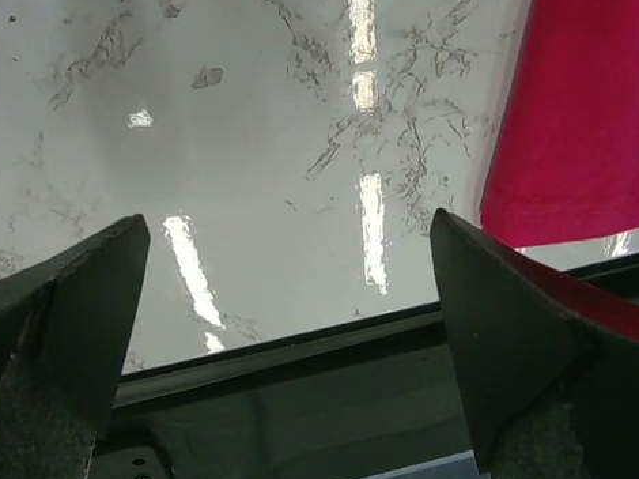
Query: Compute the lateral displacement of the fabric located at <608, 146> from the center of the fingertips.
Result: 124 mm right, approximately.
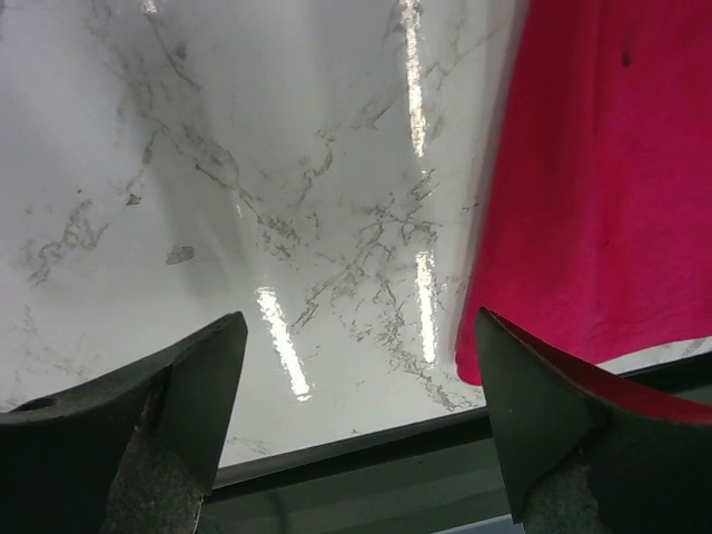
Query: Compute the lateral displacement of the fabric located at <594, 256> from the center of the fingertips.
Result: 92 mm right, approximately.
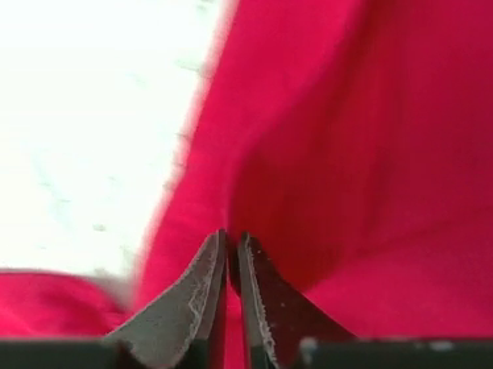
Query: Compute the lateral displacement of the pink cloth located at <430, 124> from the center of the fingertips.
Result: 58 mm right, approximately.
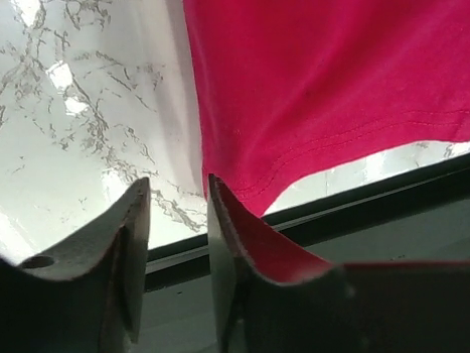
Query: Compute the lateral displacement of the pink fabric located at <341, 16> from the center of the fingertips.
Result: 62 mm right, approximately.
